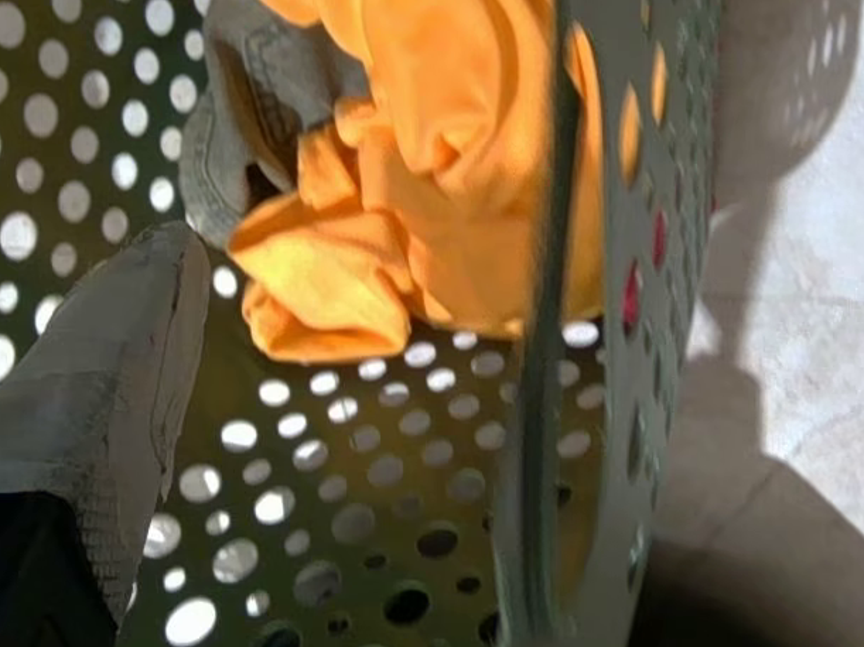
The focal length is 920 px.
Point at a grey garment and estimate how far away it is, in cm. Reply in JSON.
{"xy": [279, 67], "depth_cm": 42.3}
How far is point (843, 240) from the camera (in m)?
0.485
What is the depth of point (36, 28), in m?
0.372
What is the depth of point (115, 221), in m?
0.421
